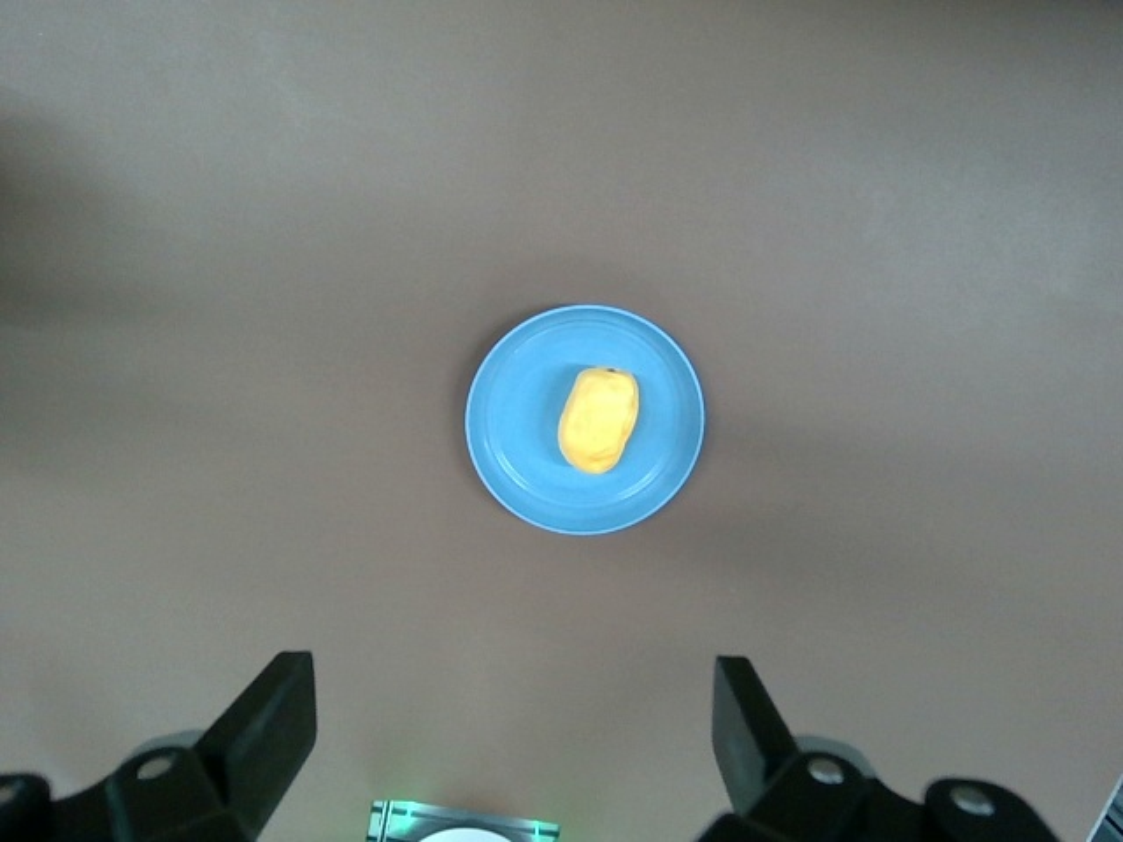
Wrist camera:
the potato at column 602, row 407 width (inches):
2.2
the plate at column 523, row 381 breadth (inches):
7.8
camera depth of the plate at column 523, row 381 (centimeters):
56.7
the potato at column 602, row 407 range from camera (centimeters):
53.6
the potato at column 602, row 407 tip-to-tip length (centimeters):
8.5
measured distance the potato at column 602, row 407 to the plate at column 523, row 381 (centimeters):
7.5
